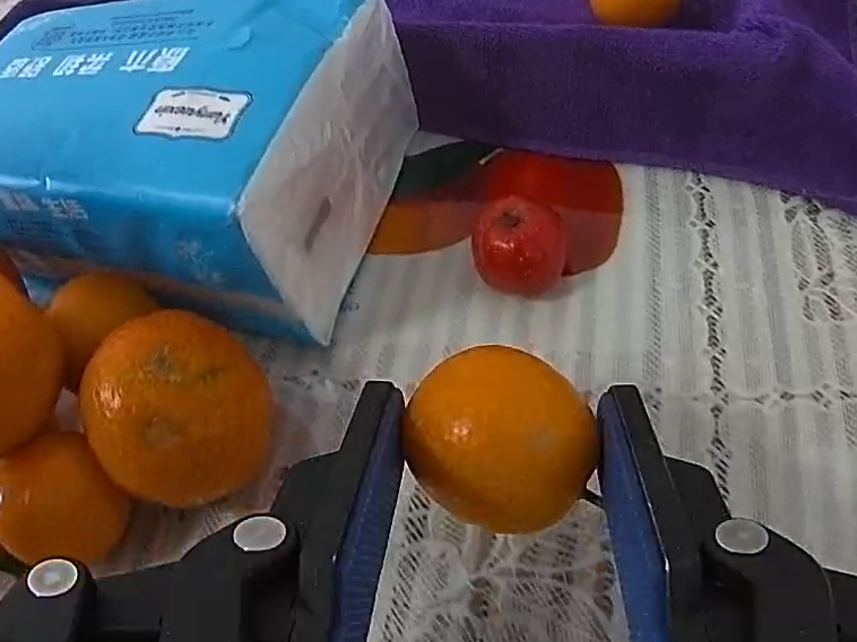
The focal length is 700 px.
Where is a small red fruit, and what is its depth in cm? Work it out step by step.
Location: (521, 240)
Endpoints: (510, 292), (528, 199)
Size in pixels = sqrt((528 - 510)^2 + (292 - 199)^2) = 95 px
Real size ≈ 2.3 cm
Distance from the camera = focal length * real size / size in pixels = 700 * 2.3 / 95 = 16.9 cm
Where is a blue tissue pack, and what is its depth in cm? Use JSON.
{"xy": [214, 148], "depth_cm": 13.6}
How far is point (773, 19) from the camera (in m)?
0.18
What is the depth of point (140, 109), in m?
0.15
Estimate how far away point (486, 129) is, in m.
0.21
